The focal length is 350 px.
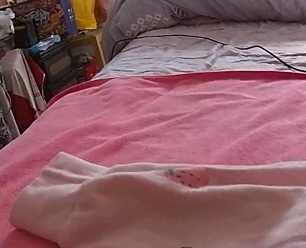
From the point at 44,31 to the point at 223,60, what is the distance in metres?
1.505

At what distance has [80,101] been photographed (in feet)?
1.598

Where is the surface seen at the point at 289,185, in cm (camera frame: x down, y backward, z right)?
(4.0, -23.2, 9.8)

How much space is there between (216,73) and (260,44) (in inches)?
11.67

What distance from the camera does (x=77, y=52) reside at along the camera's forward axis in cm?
213.4

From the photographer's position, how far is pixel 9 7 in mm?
1814

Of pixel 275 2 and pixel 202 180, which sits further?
pixel 275 2

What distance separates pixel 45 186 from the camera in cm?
22.7

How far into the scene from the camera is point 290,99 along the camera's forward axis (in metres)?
0.420

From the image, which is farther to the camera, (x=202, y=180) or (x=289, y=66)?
(x=289, y=66)

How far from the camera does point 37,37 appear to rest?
1.817 meters

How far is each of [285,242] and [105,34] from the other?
1.070 m

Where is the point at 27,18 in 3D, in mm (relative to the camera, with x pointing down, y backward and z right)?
(-591, -1756, -653)

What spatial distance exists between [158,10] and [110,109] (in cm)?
70.0

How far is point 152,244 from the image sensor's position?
19.1cm

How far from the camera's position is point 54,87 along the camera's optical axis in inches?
74.67

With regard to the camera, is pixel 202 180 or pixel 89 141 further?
pixel 89 141
